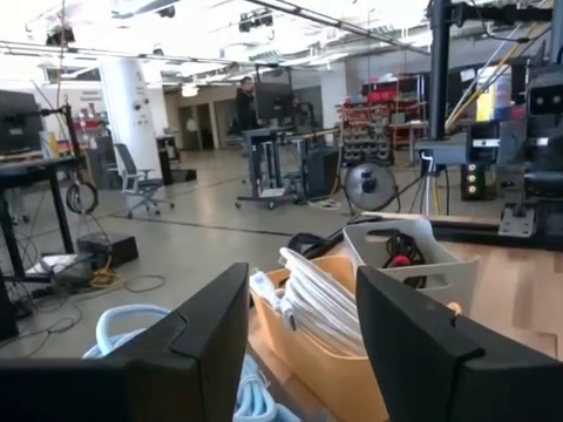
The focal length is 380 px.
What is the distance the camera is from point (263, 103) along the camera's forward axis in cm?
456.8

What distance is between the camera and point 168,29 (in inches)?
198.78

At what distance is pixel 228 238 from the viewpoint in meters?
3.359

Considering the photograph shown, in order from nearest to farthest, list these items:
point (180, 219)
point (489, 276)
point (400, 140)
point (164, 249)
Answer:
point (489, 276) → point (164, 249) → point (180, 219) → point (400, 140)

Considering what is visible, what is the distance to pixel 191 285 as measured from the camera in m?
2.570

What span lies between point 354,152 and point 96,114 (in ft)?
11.336

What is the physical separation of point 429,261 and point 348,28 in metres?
4.997

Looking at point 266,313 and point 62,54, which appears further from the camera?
point 62,54

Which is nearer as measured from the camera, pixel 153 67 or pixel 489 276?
pixel 489 276

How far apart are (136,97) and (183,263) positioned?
9.231 feet

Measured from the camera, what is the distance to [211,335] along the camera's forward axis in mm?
66

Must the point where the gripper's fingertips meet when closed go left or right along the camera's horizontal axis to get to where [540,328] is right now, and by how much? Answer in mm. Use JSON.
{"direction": "right", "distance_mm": 245}

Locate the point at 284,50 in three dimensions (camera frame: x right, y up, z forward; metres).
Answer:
(0.033, 2.190, 5.207)

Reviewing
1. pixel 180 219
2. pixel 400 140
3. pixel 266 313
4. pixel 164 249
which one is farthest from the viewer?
pixel 400 140

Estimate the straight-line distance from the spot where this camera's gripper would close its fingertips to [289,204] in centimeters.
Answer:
400.9

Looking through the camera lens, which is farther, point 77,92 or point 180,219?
point 77,92

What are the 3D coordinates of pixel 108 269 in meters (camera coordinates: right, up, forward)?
(-1.477, -0.494, 3.173)

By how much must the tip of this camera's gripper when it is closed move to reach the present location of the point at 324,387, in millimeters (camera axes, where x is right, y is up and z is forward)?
(31, -134, 221)

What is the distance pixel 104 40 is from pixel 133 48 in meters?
0.360

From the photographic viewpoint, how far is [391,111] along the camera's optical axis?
4872mm

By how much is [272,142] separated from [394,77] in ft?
5.917

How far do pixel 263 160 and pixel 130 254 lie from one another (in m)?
2.002

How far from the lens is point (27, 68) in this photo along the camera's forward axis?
4789 millimetres

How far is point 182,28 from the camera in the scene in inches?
199.00

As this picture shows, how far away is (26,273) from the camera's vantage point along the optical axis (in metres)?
2.859

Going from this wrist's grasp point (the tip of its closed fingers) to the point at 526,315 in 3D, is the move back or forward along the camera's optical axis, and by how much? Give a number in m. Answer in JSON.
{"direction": "forward", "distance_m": 0.285}

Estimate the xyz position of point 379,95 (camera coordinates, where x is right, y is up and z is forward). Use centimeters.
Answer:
(125.3, 148.8, 494.1)
